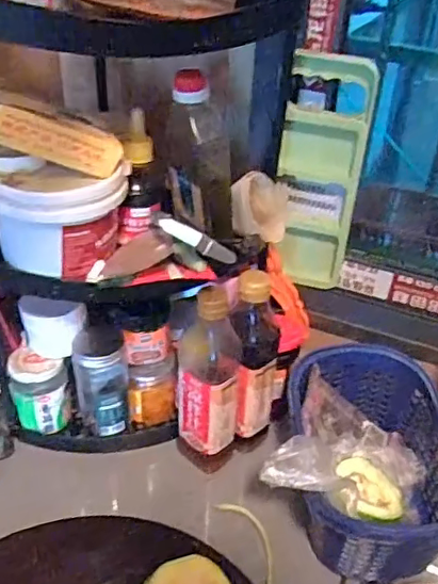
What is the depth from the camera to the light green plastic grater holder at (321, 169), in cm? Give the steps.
Opposite edges: (339, 54), (303, 286)
Real size across the line of sight ≈ 26.6 cm
Size in pixels = sqrt((339 - 303)^2 + (286 - 54)^2) = 235 px
Focal length ≈ 590 px
Distance = focal length * real size / size in pixels = 590 * 26.6 / 235 = 66.8 cm
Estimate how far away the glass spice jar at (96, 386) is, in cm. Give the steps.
Opposite edges: (95, 324), (107, 436)
Real size across the line of sight ≈ 13.2 cm
Size in pixels = sqrt((107 - 95)^2 + (436 - 324)^2) = 113 px
Distance = focal length * real size / size in pixels = 590 * 13.2 / 113 = 68.9 cm
